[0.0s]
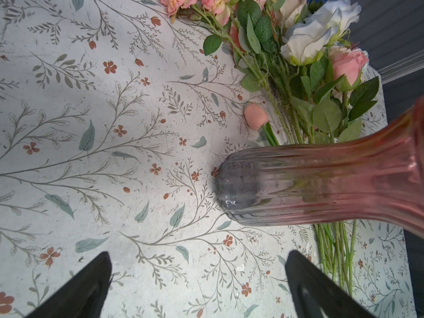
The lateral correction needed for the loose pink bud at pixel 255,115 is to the right.
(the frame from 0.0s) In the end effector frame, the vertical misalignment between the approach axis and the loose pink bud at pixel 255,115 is 18 mm up.
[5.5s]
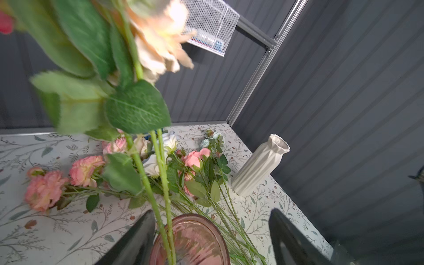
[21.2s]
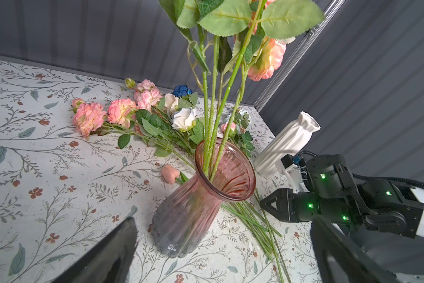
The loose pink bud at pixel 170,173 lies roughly 347 mm from the fingertips.
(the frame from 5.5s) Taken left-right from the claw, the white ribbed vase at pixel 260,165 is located 160 mm right.
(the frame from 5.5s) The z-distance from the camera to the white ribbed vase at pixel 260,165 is 477 mm.
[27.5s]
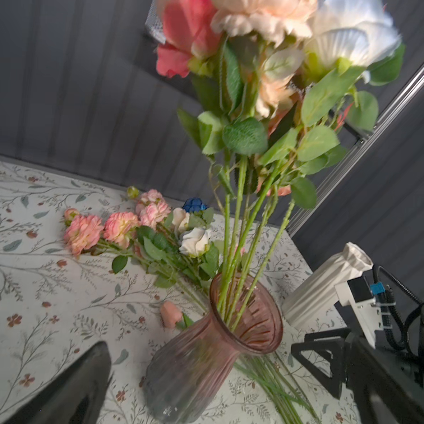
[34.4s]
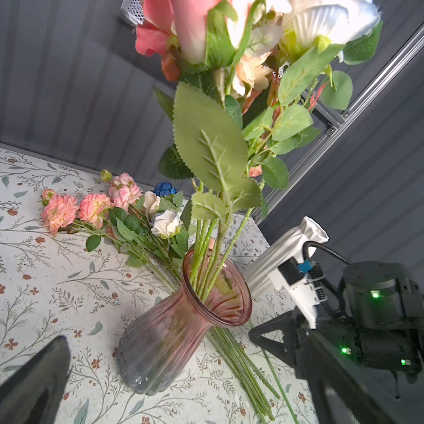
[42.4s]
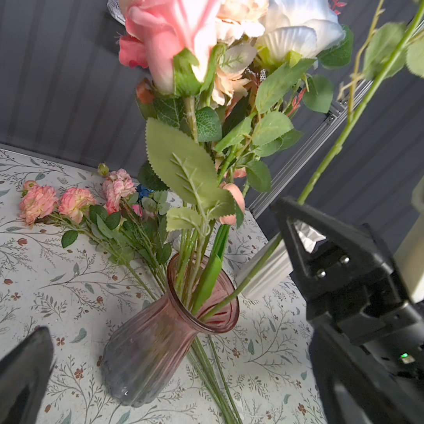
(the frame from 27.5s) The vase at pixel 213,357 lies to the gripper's left.
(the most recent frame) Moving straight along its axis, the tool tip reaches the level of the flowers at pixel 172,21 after 98 mm.
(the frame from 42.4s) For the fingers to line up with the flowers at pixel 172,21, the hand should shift 3 mm left.
